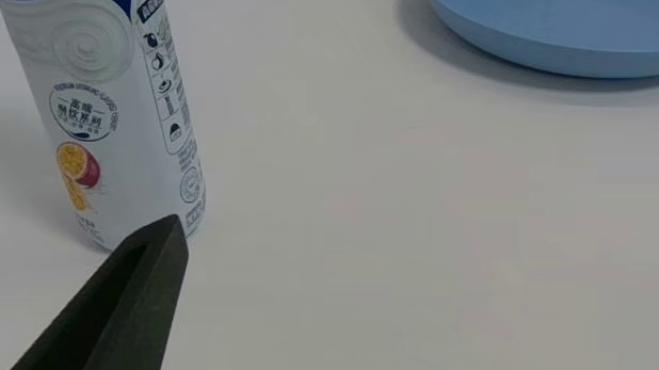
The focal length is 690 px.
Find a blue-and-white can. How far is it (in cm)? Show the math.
Location: (83, 55)
Edges: (22, 67), (170, 29)
Size in pixels = √((170 - 22)² + (67 - 29)²) = 153 px
Actual size ≈ 4.7 cm
Depth = focal length · actual size / size in pixels = 690 · 4.7 / 153 = 21.2 cm
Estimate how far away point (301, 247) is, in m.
0.270
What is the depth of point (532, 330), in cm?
24.0
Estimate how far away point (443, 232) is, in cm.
27.8
